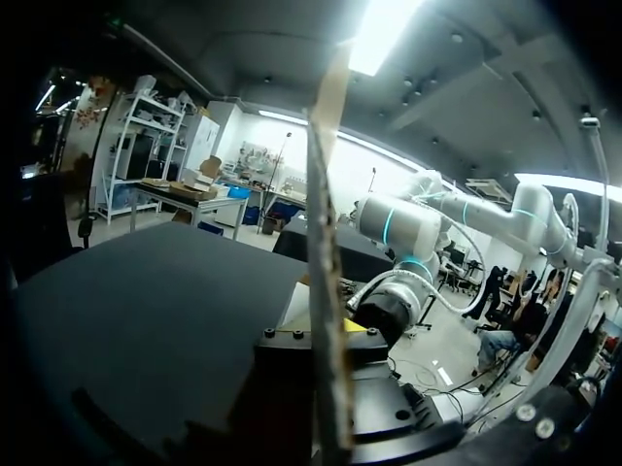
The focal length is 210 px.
In the actual world, pixel x=265, y=82 is how far from pixel x=196, y=304? Answer in a sentence.
The distance of pixel x=265, y=82 from pixel x=196, y=304 is about 4.87 m.

hey which is further back, pixel x=235, y=90 or pixel x=444, y=87
Answer in a sentence.
Of pixel x=235, y=90 and pixel x=444, y=87, the more distant from the viewpoint is pixel x=235, y=90.

What distance separates pixel x=194, y=240 from the camera? Answer in a sentence.
The distance between the lens and pixel x=194, y=240 is 0.59 m.

For this image, is the camera closer to pixel x=176, y=209 or not, when compared with pixel x=464, y=254?
yes

